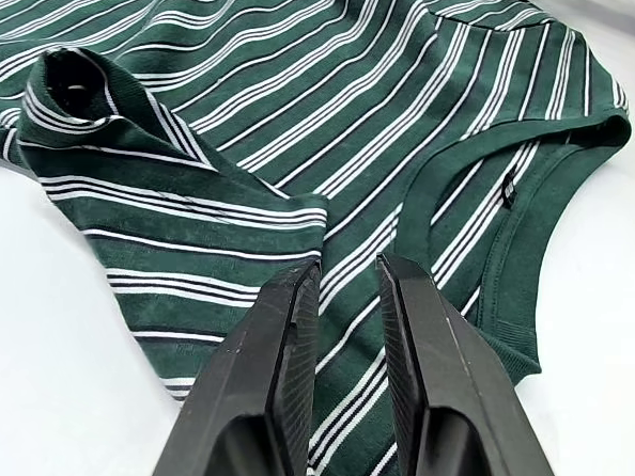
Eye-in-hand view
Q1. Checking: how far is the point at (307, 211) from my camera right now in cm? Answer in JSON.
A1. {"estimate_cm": 17}

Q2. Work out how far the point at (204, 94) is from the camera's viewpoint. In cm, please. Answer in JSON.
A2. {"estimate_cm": 21}

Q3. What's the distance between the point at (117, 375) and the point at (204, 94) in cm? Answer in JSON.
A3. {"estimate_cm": 17}

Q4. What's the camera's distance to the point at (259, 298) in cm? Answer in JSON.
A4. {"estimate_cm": 8}

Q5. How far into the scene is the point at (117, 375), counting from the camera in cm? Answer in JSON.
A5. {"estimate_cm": 13}

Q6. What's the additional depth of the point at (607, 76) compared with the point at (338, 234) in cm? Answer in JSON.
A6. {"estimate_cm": 6}

